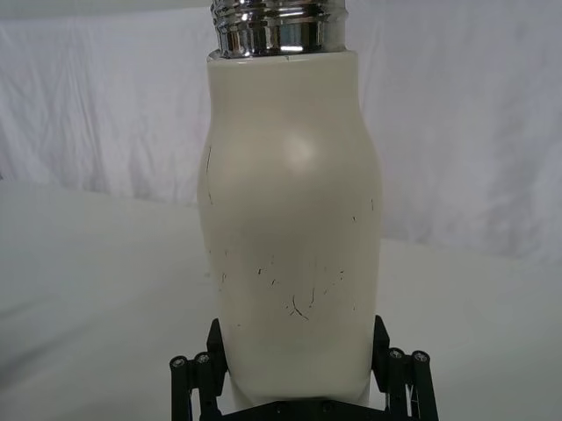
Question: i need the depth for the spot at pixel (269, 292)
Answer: About 12.3 centimeters.

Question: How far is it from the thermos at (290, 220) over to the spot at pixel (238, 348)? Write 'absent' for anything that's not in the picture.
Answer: About 6.6 centimeters.

